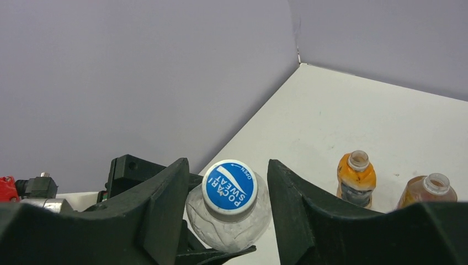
[request] Give the 3D coordinates of the orange bottle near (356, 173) relative to the camera origin, in meters, with the axis convention x right, y forward, z up.
[reply] (0.207, 0.396, -0.069)
